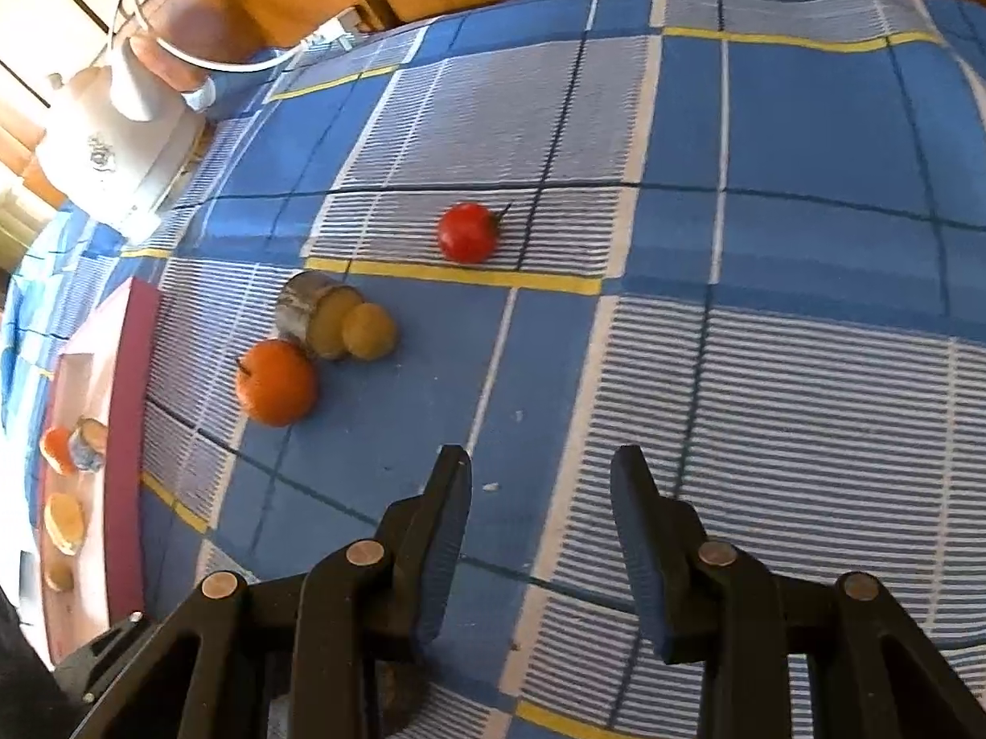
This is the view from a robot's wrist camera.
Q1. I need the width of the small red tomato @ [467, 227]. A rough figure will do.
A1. Edge to edge, the small red tomato @ [467, 227] spans 0.03 meters.

